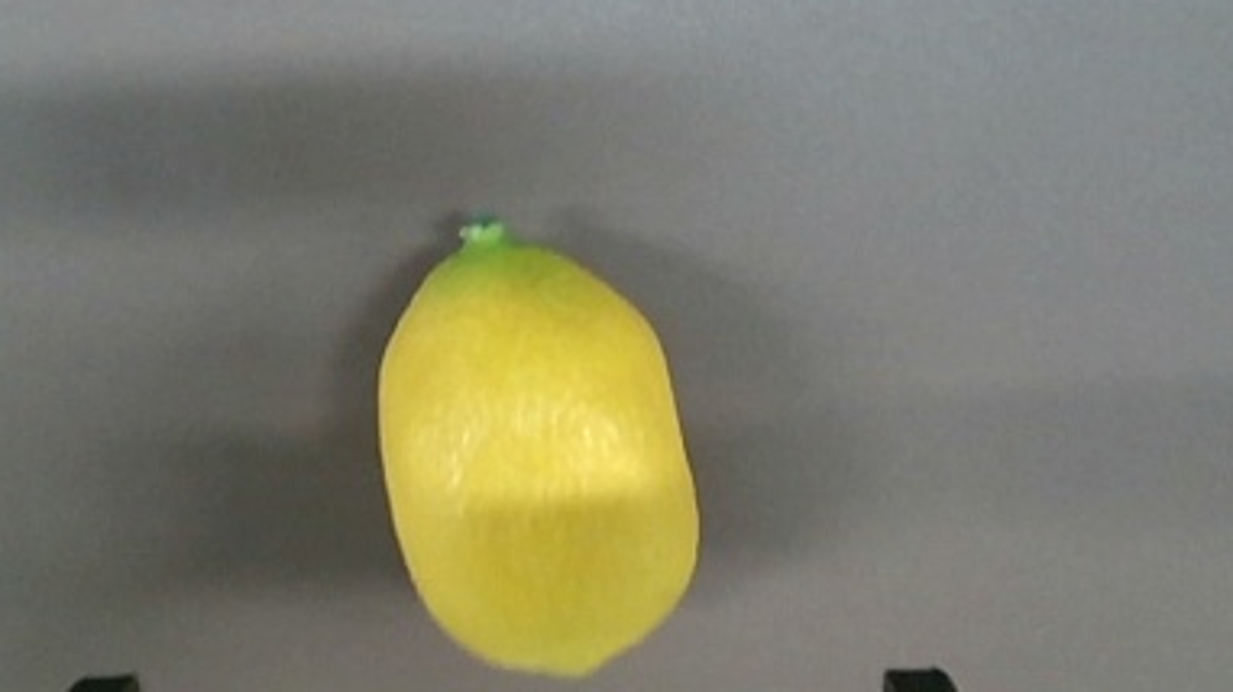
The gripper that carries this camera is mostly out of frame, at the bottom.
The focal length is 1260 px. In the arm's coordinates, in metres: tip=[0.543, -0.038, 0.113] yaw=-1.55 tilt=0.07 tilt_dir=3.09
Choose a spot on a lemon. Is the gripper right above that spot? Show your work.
Lemon: at (538, 480)
Spot straight below the gripper: (538, 496)
Offset right in the image ≈ 0.000 m
Offset up in the image ≈ 0.003 m
Image right, in the arm's axes = (cos(yaw), sin(yaw)) = (cos(-1.55), sin(-1.55)) = (0.021, -1.000)
Image up, in the arm's axes = (-sin(yaw), cos(yaw)) = (1.000, 0.021)
Move = offset right · image right + offset up · image up = 0.000 · (0.021, -1.000) + 0.003 · (1.000, 0.021) = (0.003, 0.000) m
Target = tip + move = (0.543, -0.038) + (0.003, 0.000) = (0.546, -0.038) m
Length of the move = √(0.003² + 0.000²) = 0.003 m
Lined up (within 0.02 m)? 0.003 < 0.02, so yes
